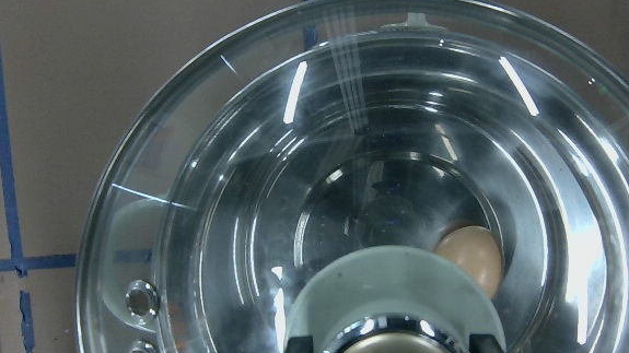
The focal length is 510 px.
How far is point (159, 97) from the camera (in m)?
0.189
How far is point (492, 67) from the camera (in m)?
0.206
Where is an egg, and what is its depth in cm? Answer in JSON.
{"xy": [470, 246], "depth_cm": 28.6}
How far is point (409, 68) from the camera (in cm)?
21.8
